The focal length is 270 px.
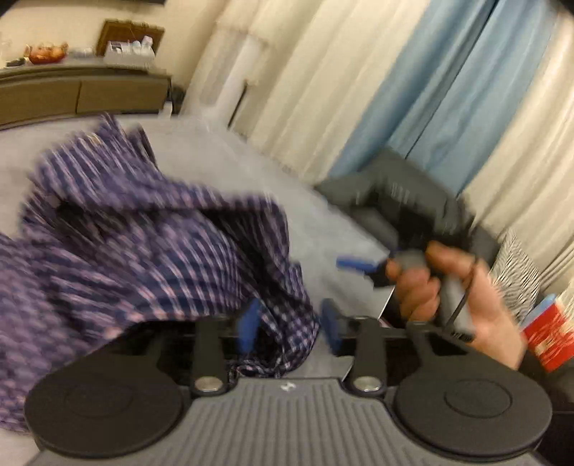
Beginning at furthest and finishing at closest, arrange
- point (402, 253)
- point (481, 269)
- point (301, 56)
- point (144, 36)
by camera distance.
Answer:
point (301, 56) → point (144, 36) → point (402, 253) → point (481, 269)

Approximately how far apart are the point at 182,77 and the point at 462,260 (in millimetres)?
2177

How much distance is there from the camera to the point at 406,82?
1327 mm

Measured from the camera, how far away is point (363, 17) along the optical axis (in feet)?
4.05

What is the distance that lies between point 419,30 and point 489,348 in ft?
5.80

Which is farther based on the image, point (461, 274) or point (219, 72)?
point (219, 72)

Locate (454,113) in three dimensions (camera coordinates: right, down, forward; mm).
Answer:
(989, -780, 1269)

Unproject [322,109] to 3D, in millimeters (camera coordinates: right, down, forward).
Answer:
(212, -880, 1623)

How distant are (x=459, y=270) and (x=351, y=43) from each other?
1.72 metres

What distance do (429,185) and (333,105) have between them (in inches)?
31.13

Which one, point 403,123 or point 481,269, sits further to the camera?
point 403,123

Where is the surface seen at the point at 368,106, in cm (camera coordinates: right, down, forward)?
(49.3, -85.1, 149.0)

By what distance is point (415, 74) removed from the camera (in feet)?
4.23

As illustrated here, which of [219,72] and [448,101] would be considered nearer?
[448,101]

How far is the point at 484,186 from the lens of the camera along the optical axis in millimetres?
1282

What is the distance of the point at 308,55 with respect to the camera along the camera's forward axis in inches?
59.52

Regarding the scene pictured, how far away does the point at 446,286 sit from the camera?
26.5 centimetres

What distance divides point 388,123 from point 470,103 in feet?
1.86

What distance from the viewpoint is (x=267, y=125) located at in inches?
72.52

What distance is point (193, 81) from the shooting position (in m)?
1.60

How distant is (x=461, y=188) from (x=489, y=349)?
1.51 m

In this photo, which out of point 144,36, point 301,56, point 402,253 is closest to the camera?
point 402,253

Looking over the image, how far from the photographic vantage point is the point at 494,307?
0.23 m
